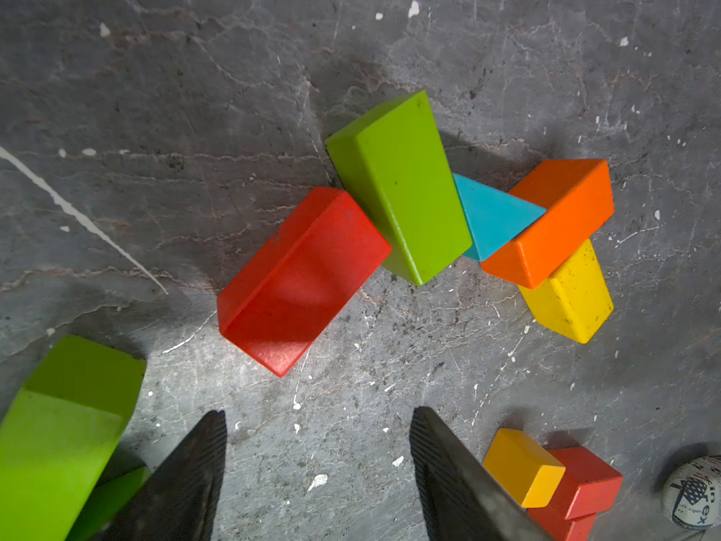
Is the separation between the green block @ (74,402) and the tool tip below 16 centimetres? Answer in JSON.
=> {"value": true}
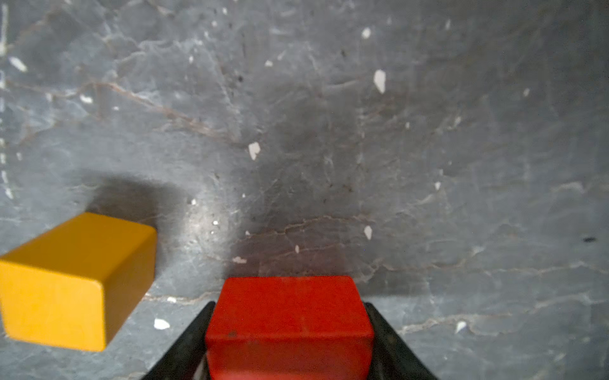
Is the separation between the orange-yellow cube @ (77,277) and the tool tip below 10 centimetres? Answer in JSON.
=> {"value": true}
